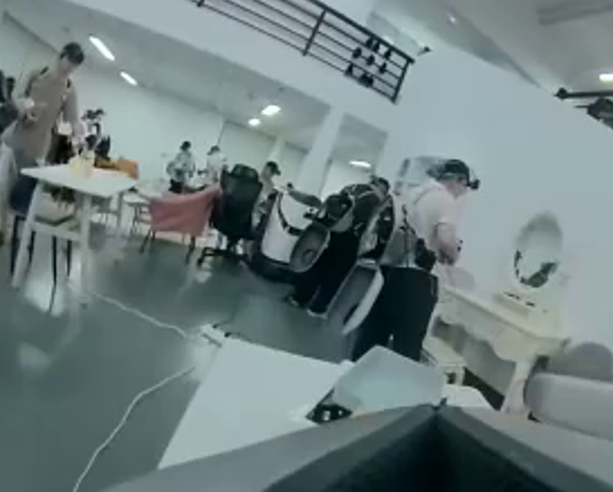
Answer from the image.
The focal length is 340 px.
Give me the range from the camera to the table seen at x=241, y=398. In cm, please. 63.7cm
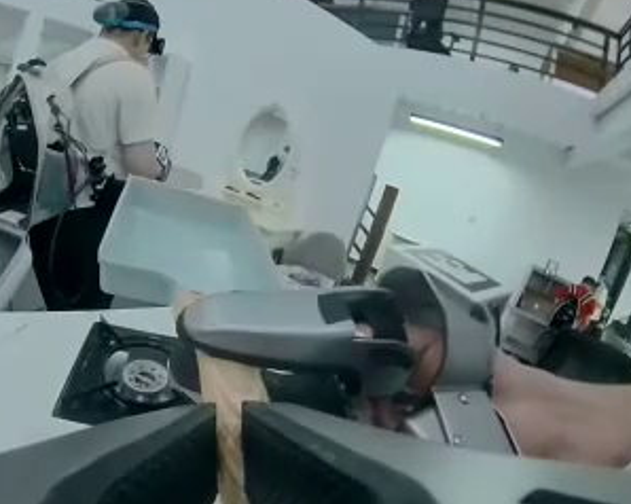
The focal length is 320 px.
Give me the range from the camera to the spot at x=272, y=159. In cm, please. 244.2cm
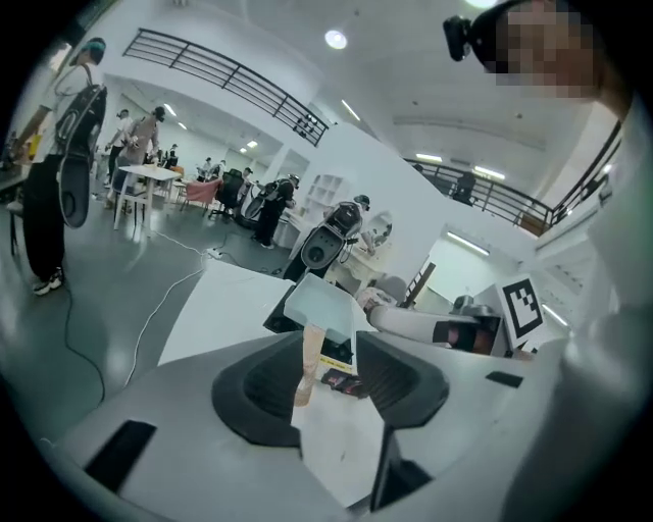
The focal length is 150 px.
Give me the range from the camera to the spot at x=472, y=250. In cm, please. 338.0cm
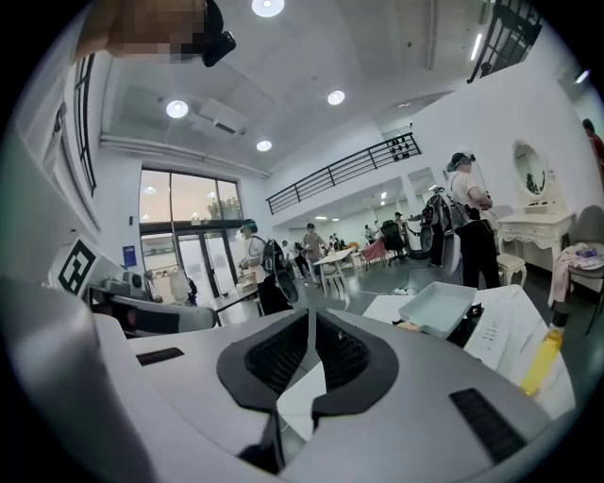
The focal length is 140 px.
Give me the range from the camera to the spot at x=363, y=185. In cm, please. 411.7cm
